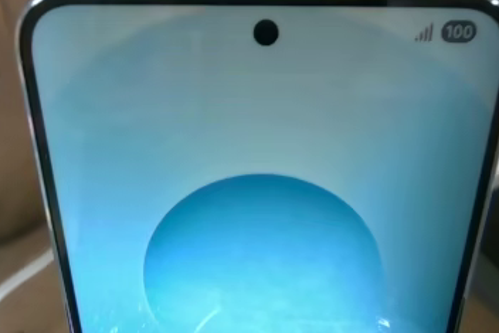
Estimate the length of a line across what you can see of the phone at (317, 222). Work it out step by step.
Physical size: about 6.9 cm
Opposite edges: (50, 222), (481, 222)
Size in pixels = 481 - 50 = 431 px
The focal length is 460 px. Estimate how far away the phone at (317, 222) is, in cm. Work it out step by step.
Distance = focal length * physical size / size in pixels = 460 * 6.9 / 431 = 7.4 cm
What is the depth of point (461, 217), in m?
0.07
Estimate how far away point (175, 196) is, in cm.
7.3
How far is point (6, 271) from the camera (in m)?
0.59
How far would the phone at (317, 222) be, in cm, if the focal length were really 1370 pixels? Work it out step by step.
Distance = focal length * physical size / size in pixels = 1370 * 6.9 / 431 = 21.9 cm
